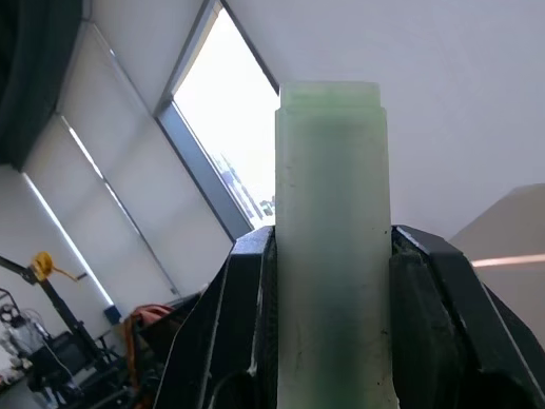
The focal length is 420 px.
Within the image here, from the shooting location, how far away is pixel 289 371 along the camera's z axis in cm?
8.6

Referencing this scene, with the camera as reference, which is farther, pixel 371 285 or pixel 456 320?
pixel 371 285

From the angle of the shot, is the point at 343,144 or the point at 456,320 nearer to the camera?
the point at 456,320

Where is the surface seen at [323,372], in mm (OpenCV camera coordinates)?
(10, 35, 86)

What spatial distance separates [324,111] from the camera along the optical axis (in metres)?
0.09

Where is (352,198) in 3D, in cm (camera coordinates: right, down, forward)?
(1.7, -0.1, 8.7)

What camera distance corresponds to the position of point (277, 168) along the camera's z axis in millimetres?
89

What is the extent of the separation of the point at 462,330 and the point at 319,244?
3.4 cm

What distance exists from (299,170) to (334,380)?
0.04 meters

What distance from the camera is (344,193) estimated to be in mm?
87

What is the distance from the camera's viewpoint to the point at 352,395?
3.33 inches

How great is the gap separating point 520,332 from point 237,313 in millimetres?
43

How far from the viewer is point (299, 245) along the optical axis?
3.44 inches

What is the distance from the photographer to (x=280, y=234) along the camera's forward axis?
0.289 feet

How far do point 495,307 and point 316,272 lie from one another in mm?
34

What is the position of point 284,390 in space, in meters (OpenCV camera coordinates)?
(0.002, 0.038, 0.085)

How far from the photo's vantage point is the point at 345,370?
8.5 cm

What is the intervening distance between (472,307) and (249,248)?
41 millimetres

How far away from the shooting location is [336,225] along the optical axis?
8.7cm

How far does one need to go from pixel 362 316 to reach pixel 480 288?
0.03 m
